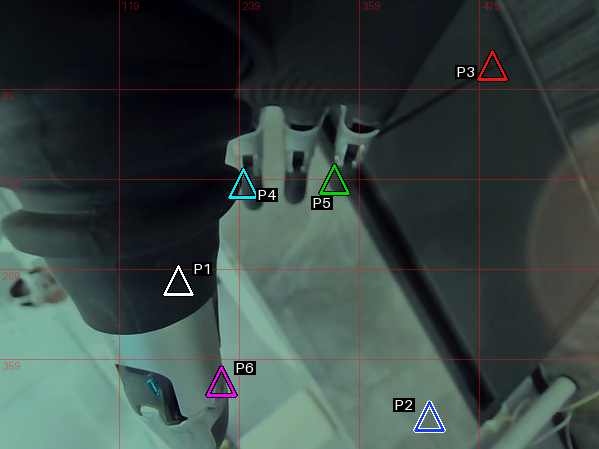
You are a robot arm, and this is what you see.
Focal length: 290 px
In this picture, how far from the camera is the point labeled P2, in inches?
13.9
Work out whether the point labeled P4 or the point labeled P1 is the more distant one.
point labeled P4
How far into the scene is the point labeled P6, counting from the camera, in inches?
3.5
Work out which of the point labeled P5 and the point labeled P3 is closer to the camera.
point labeled P5
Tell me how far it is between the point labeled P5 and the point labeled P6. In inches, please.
5.0
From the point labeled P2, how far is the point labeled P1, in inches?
16.0
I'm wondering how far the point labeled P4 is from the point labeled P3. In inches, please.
18.5
